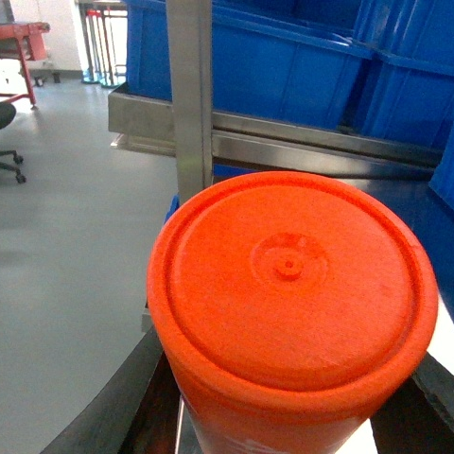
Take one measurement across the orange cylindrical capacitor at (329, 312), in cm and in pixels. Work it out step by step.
Physical span ≈ 4.7 cm
Edges: (150, 312), (437, 312)
Span in the image = 437 - 150 = 287 px
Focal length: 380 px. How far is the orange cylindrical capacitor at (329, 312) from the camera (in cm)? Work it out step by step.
Distance from the camera = focal length * physical span / span in the image = 380 * 4.7 / 287 = 6.2 cm
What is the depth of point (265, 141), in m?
0.69
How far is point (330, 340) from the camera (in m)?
0.06
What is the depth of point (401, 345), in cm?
6.0
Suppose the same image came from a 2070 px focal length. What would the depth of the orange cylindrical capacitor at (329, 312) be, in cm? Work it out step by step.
Distance from the camera = focal length * physical span / span in the image = 2070 * 4.7 / 287 = 33.9 cm
